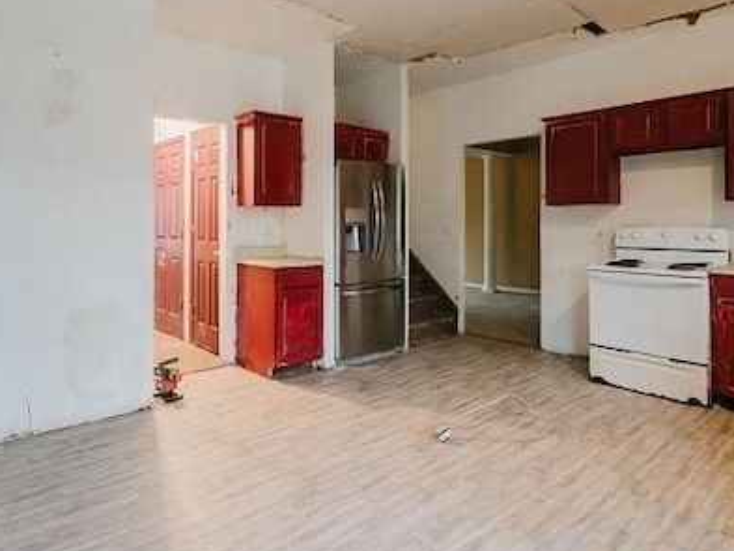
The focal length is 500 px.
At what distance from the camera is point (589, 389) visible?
4446 mm

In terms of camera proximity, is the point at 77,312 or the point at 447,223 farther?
the point at 447,223

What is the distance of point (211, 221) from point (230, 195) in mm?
361

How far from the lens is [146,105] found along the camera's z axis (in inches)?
130

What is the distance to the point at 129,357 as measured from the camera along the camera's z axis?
3.38 m

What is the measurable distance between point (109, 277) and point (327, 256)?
203 cm

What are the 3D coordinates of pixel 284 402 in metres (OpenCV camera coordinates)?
(-0.65, 0.94, 3.83)

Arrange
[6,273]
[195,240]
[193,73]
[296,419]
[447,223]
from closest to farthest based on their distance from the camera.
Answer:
[6,273] → [296,419] → [193,73] → [195,240] → [447,223]

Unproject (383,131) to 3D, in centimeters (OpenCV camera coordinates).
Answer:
(14, -158, 539)

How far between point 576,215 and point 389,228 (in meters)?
1.89

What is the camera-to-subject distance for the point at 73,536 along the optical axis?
2.06 meters

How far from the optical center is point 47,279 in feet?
9.68

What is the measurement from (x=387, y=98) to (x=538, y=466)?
3915mm

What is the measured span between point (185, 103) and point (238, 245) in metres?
1.42

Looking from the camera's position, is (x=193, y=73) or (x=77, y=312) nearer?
(x=77, y=312)

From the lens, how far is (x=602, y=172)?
4.88 metres

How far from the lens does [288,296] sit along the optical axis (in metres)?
4.42

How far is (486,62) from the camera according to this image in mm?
5375

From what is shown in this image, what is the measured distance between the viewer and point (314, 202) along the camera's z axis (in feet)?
15.6

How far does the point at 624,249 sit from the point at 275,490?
3.94m

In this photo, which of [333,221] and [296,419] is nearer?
[296,419]

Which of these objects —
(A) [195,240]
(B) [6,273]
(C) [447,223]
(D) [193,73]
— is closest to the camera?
(B) [6,273]

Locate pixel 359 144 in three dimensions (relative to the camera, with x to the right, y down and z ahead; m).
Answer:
(-0.11, -1.37, 5.13)
